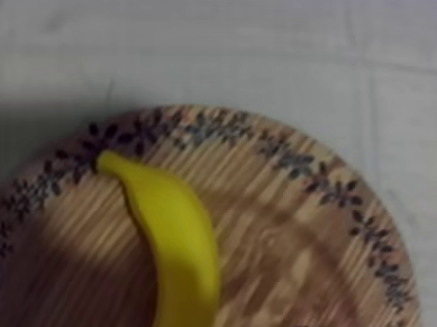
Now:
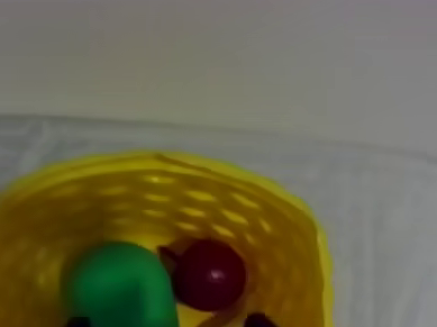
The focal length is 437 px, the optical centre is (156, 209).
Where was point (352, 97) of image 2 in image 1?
out of view
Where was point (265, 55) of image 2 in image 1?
out of view
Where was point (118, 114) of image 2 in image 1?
out of view
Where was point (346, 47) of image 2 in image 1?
out of view
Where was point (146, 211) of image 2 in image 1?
out of view
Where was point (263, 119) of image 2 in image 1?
out of view
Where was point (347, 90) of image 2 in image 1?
out of view
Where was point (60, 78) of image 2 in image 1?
out of view
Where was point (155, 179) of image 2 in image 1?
out of view
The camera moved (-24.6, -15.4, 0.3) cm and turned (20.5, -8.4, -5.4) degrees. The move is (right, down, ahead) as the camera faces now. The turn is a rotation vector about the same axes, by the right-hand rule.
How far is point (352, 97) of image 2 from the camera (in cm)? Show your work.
In image 1: out of view, so can't triangulate
Depth by eye ≈ 31.5 cm
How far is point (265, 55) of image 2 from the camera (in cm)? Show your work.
In image 1: out of view, so can't triangulate
Depth by eye ≈ 29.0 cm
